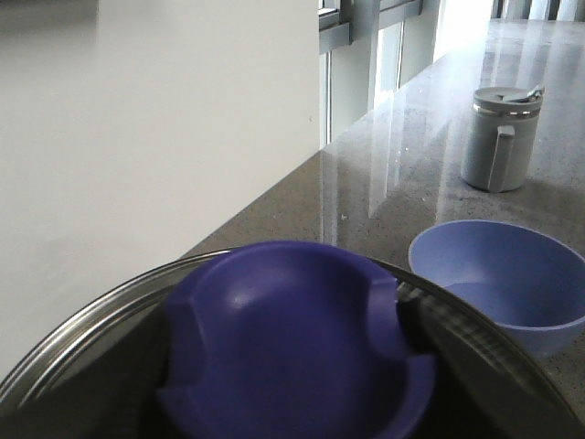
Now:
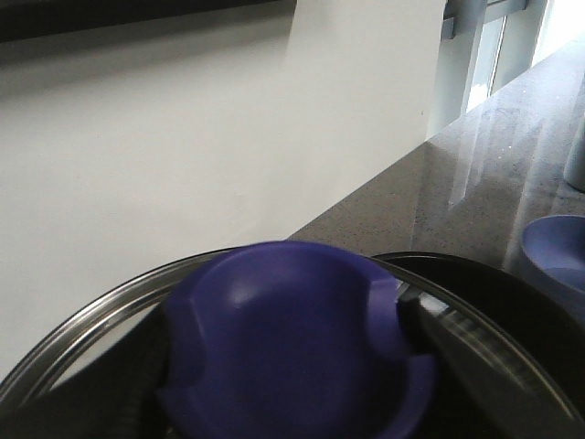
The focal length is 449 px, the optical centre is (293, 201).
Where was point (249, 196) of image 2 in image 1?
[68, 240]
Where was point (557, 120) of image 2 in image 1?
[453, 117]
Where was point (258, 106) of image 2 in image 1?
[59, 120]
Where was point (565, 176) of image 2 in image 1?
[462, 175]
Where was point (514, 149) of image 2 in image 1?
[411, 151]
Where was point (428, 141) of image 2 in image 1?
[322, 149]
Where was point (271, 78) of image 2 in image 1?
[74, 82]
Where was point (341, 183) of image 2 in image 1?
[216, 207]
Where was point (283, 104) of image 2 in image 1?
[104, 116]
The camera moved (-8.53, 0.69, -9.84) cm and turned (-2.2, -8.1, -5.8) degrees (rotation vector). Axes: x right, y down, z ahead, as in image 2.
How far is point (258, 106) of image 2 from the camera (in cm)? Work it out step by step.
Same point in image 1: (59, 120)
Lens distortion: small
Corrected for the turn = (59, 120) rotated by (2.2, 8.1, 5.8) degrees = (143, 88)
Parallax in x = 143 - 258 = -115 px
Pixels from centre = 143 - 293 = -150 px
Depth = (focal length * move right - pixels from centre * move ahead) / parallax = (449 * (-8.53) - (-150) * (-9.84)) / (-115) = (-3829.97 - 1476) / (-115) = -5305.97 / (-115) = 46.1 cm
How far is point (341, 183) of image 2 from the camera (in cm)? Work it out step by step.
Same point in image 1: (216, 207)
Lens distortion: small
Corrected for the turn = (216, 207) rotated by (2.2, 8.1, 5.8) degrees = (281, 185)
Parallax in x = 281 - 341 = -60 px
Pixels from centre = 281 - 293 = -12 px
Depth = (focal length * move right - pixels from centre * move ahead) / parallax = (449 * (-8.53) - (-12) * (-9.84)) / (-60) = (-3829.97 - 118.08) / (-60) = -3948.05 / (-60) = 65.8 cm
